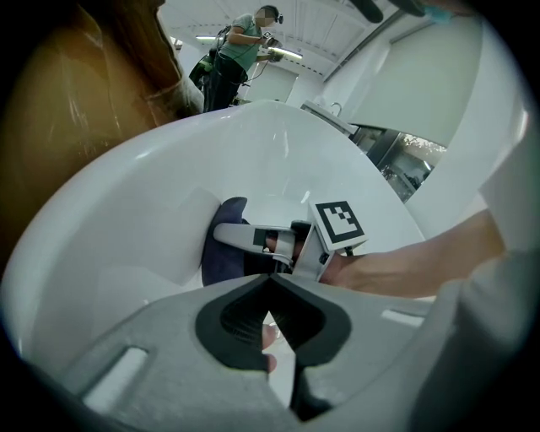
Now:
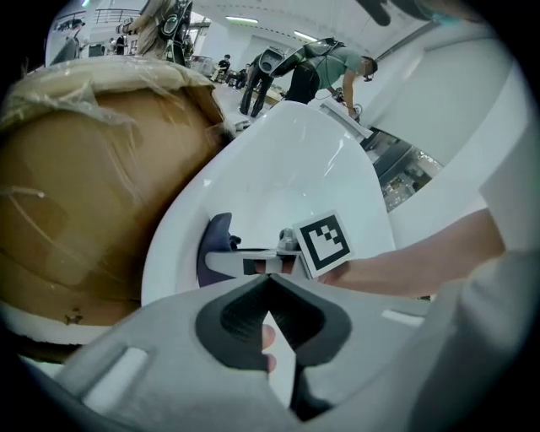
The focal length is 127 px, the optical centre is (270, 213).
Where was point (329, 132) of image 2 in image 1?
[316, 129]
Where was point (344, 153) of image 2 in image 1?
[336, 149]
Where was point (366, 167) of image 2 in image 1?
[363, 160]
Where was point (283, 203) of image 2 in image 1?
[279, 216]
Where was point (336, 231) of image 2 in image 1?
moved
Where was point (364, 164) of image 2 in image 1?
[359, 157]
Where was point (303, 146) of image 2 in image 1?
[290, 148]
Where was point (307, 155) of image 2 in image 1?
[296, 158]
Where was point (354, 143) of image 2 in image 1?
[344, 138]
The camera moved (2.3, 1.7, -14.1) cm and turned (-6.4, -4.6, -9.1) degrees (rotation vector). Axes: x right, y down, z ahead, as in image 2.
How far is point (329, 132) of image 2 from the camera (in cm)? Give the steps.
Match in image 1: (316, 129)
Lens distortion: too large to triangulate
Depth by eye ~ 77.0 cm
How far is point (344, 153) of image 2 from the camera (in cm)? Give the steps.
Match in image 1: (336, 149)
Lens distortion: too large to triangulate
Depth by eye ~ 77.5 cm
